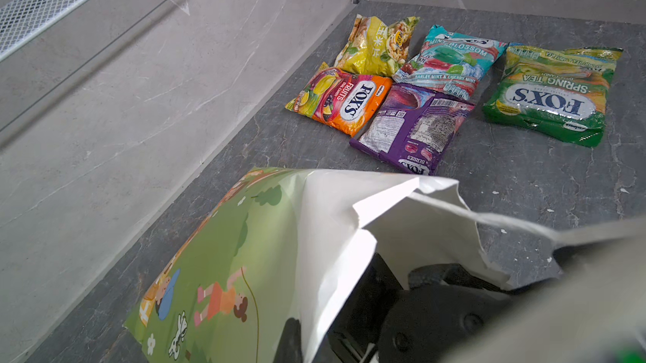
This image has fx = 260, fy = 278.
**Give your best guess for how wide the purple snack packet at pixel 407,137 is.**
About 118 mm across.

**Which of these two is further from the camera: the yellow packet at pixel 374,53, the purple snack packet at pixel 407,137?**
The yellow packet is the more distant one.

